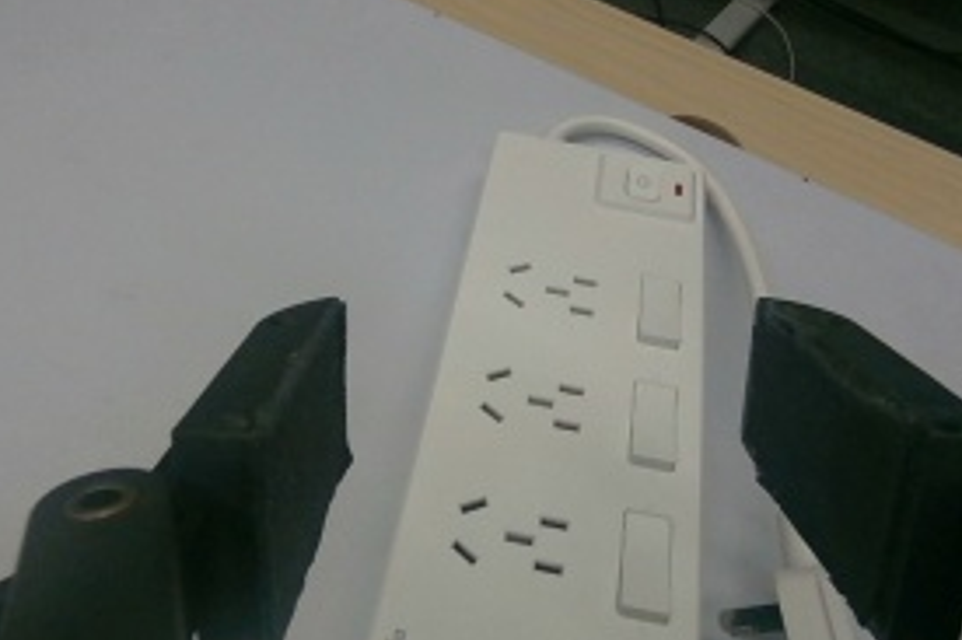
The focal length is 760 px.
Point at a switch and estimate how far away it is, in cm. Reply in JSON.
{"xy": [645, 526], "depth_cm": 21.5}
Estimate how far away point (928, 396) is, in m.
0.07
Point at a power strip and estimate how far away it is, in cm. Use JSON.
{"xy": [536, 613], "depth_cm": 20.0}
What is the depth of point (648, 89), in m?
0.41
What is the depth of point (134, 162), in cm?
31.8
